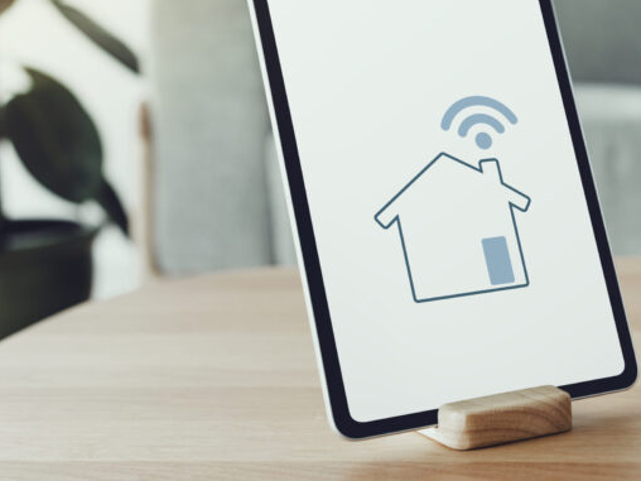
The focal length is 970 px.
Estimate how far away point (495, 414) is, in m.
0.417
